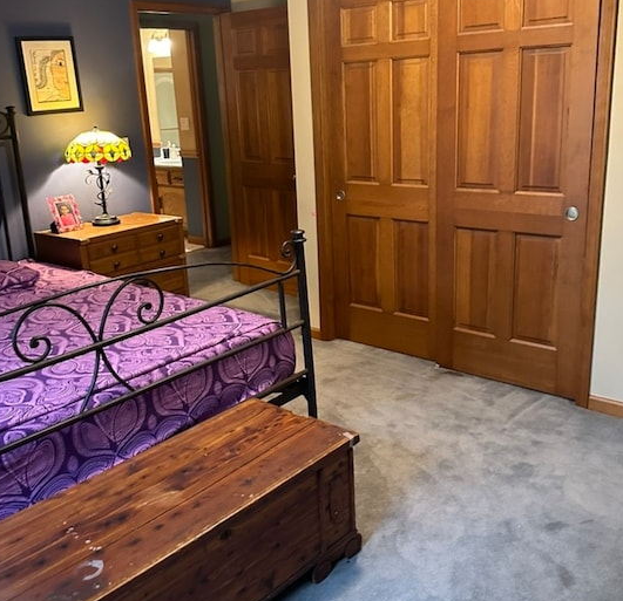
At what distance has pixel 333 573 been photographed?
2255 millimetres

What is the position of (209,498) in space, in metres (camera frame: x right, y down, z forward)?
(-0.27, 0.53, 1.89)

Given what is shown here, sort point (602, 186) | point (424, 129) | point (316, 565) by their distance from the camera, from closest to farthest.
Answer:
point (316, 565) < point (602, 186) < point (424, 129)

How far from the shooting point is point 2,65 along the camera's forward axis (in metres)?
3.85

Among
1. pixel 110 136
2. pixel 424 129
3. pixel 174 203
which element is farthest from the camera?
pixel 174 203

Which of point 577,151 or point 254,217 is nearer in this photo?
point 577,151

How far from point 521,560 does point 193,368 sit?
123cm

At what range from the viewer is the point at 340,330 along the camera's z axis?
4218mm

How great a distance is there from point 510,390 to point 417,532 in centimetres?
126

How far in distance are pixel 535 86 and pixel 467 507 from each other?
182cm

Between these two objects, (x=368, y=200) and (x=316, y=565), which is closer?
(x=316, y=565)

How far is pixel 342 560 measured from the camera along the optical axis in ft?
7.57

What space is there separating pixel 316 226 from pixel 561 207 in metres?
1.43

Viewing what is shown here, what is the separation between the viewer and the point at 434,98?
339cm

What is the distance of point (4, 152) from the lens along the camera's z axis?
12.9 feet

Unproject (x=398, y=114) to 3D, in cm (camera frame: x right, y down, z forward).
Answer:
(45, -96, 357)

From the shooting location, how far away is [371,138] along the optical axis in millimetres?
3701

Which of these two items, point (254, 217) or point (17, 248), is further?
point (254, 217)

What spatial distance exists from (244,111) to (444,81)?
2.00 m

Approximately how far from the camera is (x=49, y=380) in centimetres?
223

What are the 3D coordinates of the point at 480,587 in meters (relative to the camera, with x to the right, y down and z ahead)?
(0.52, 0.88, 2.18)

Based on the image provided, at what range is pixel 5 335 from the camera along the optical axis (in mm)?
2670

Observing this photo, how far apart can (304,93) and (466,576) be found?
2657mm
